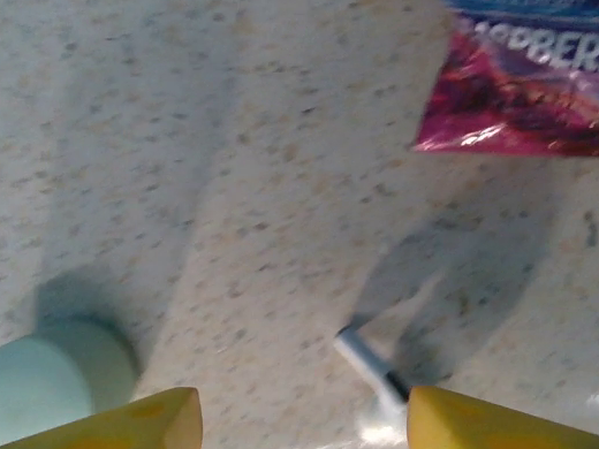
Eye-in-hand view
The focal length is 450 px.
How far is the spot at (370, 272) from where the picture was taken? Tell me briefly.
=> Measured from the camera, the spot at (370, 272) is 11.8 centimetres away.
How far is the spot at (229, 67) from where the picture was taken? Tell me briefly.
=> Measured from the camera, the spot at (229, 67) is 12.3 centimetres away.
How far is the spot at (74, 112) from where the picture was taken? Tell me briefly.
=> Measured from the camera, the spot at (74, 112) is 14.3 centimetres away.
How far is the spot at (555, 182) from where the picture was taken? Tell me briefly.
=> Measured from the camera, the spot at (555, 182) is 10.0 centimetres away.
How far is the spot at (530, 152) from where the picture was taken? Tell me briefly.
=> Measured from the camera, the spot at (530, 152) is 8.5 centimetres away.
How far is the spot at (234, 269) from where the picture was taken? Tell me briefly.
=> Measured from the camera, the spot at (234, 269) is 13.2 centimetres away.
